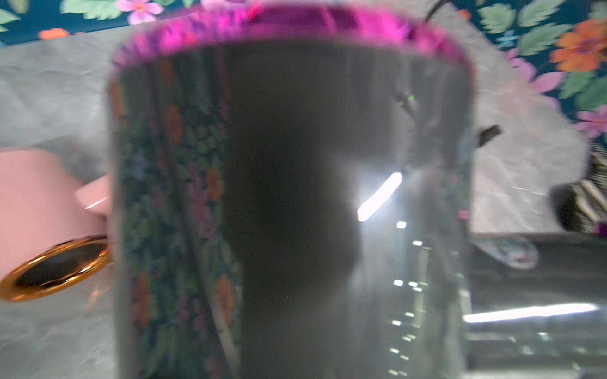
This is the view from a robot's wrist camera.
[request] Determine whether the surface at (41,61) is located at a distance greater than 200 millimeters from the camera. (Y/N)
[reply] Y
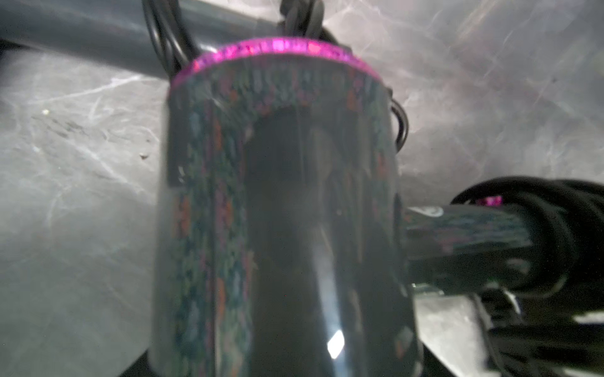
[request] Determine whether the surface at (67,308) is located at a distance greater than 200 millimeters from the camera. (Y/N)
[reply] N
